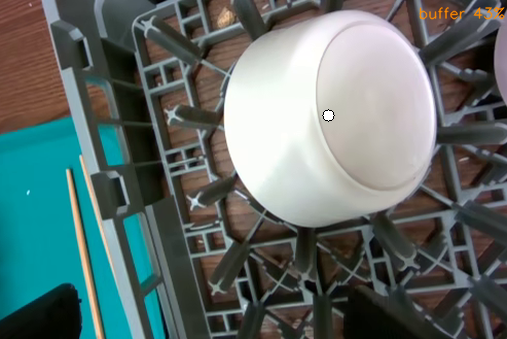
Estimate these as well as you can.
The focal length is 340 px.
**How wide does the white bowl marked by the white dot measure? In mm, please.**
105

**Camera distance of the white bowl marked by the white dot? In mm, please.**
146

